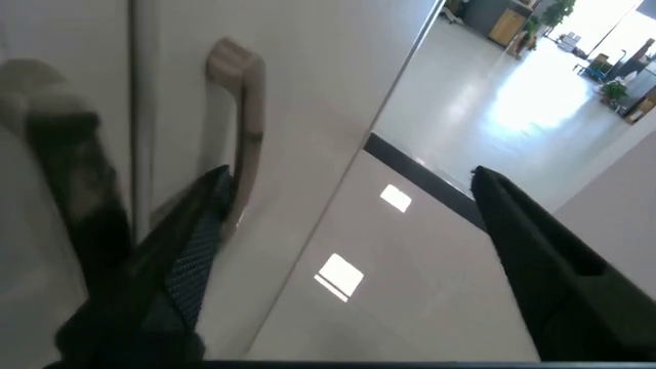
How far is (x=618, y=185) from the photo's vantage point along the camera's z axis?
1.106 metres

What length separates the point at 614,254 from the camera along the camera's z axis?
117.6 centimetres

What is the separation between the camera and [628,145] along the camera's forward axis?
42.62 inches

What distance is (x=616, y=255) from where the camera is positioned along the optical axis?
1.175 metres
